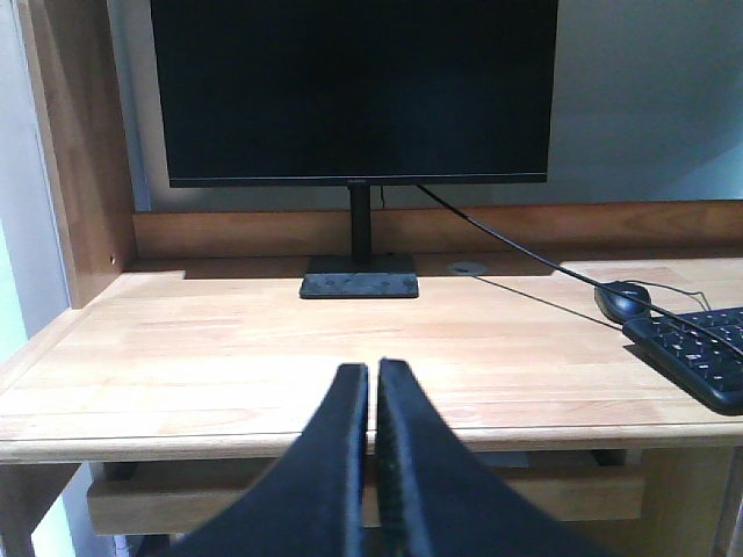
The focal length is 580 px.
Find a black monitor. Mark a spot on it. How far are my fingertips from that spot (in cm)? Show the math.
Where the fingertips would meet: at (371, 403), depth ≈ 12.0 cm
Black monitor: at (353, 93), depth ≈ 78.5 cm
Ahead = object depth - fingertip depth = 78.5 - 12.0 = 66.5 cm
Right of the fingertips ≈ -2.4 cm
Down from the fingertips ≈ -25.5 cm
Distance = sqrt(ahead^2 + right^2 + down^2) = sqrt(66.5^2 + (-2.4)^2 + (-25.5)^2) = 71.3 cm
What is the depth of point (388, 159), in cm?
81.0
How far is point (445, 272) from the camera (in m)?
0.915
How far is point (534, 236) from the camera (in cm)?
101.1
